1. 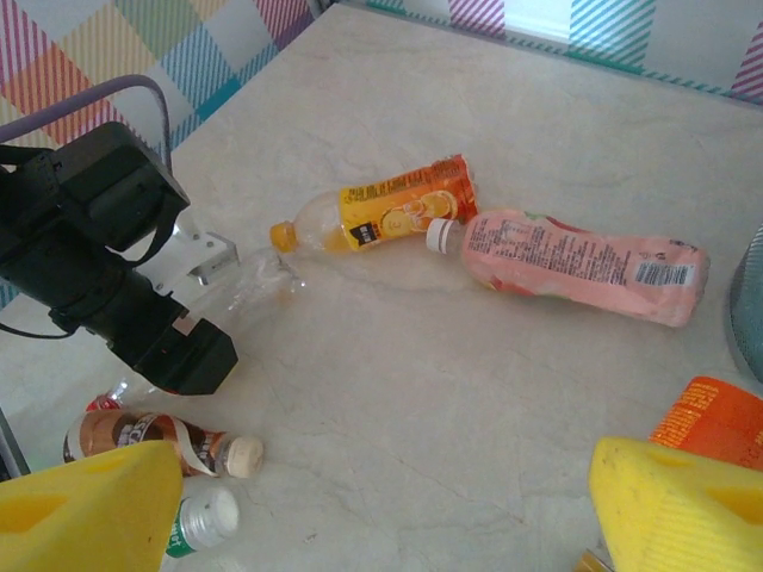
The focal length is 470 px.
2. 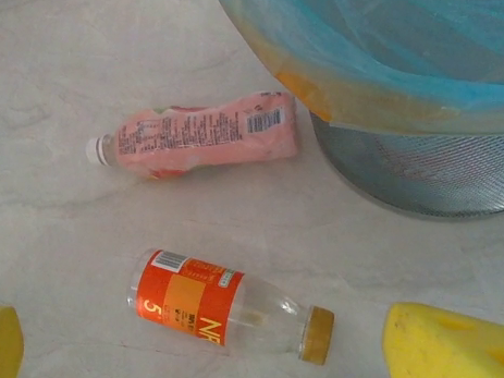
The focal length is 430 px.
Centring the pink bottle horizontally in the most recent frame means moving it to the right.
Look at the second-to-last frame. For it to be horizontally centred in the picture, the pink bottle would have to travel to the left.
